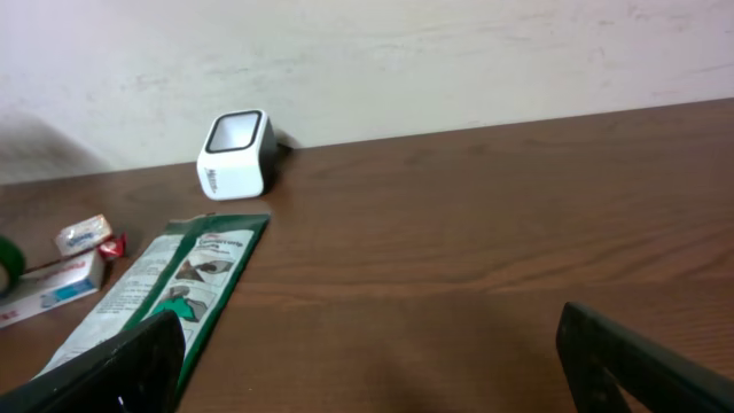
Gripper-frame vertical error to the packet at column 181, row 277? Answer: Down by 142 millimeters.
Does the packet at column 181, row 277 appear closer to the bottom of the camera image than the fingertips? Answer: No.
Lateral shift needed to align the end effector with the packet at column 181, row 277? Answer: Left by 178 millimeters.
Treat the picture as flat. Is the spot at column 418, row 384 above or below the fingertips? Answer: Below.
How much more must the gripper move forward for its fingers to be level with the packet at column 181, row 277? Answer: 225 millimeters.
